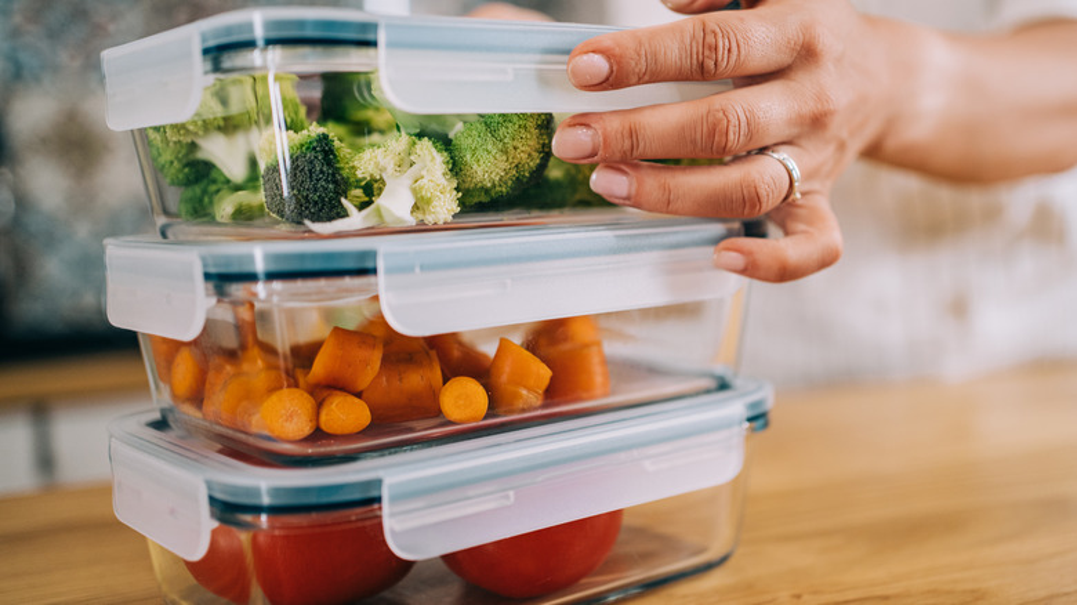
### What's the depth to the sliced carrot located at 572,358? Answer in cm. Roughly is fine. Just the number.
42

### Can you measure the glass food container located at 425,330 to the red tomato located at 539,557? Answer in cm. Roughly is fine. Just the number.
9

